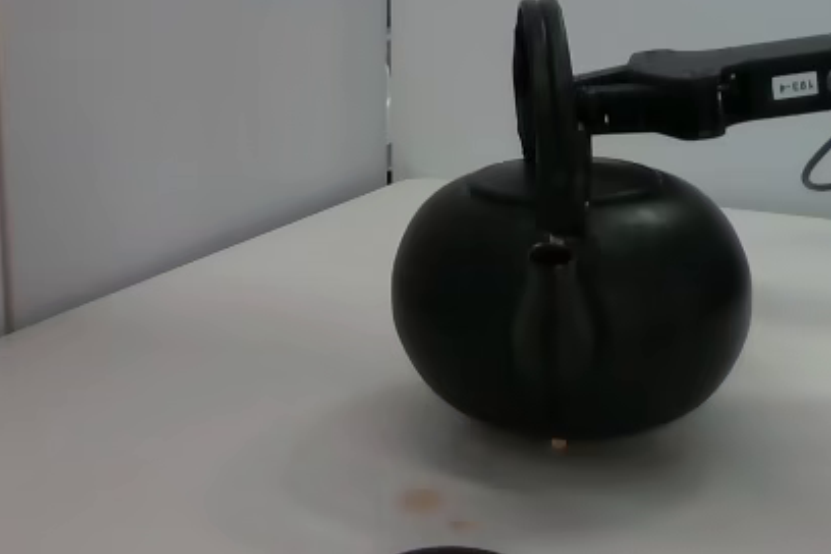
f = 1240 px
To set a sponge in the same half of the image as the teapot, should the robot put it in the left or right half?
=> right
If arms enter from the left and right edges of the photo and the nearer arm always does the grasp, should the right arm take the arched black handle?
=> yes
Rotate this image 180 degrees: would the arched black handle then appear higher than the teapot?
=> no
